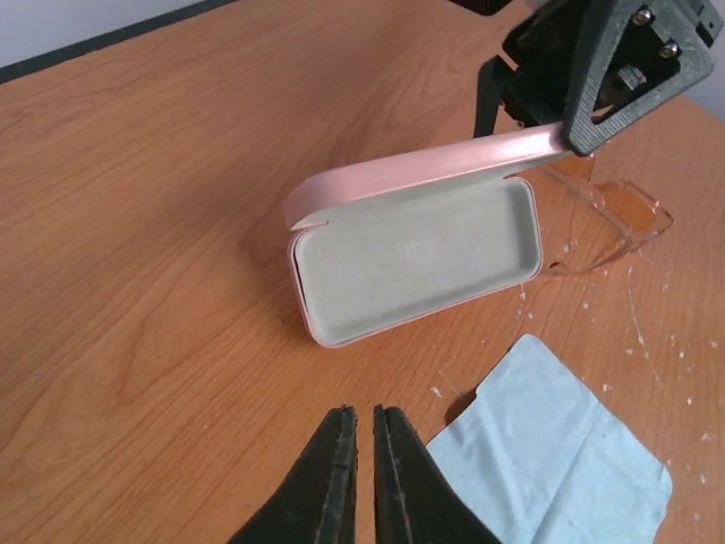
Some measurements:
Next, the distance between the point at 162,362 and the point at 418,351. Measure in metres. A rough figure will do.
about 0.15 m
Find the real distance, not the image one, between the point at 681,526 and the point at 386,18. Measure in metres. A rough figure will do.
about 0.52 m
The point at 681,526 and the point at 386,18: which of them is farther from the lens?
the point at 386,18
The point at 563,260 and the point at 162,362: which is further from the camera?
the point at 563,260
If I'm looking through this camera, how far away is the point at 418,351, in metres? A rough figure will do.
about 0.28 m
